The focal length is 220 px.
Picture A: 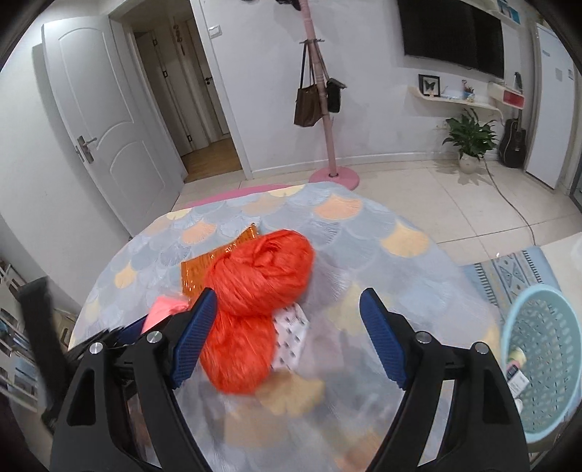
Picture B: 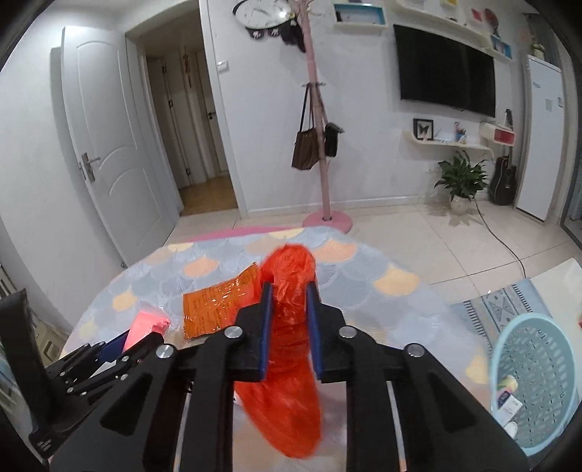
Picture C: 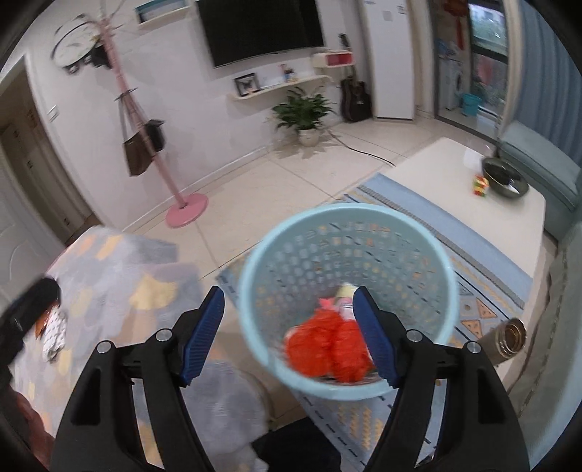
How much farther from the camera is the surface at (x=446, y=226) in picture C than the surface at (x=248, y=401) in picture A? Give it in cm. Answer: 41.7 cm
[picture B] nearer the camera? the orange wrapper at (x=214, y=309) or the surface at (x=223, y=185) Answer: the orange wrapper at (x=214, y=309)
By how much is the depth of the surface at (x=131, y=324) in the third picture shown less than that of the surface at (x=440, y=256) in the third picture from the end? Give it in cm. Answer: 3.5 cm
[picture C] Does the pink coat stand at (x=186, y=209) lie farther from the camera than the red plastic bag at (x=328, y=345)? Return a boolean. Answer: true
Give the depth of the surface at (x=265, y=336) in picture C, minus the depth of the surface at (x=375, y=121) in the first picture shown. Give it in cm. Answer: -120.6 cm
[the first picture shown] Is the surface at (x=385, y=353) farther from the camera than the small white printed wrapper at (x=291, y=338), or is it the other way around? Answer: the small white printed wrapper at (x=291, y=338)
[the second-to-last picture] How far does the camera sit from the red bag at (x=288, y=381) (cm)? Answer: 12.1 cm
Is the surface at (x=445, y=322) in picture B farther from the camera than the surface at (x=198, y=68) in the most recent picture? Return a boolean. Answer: false
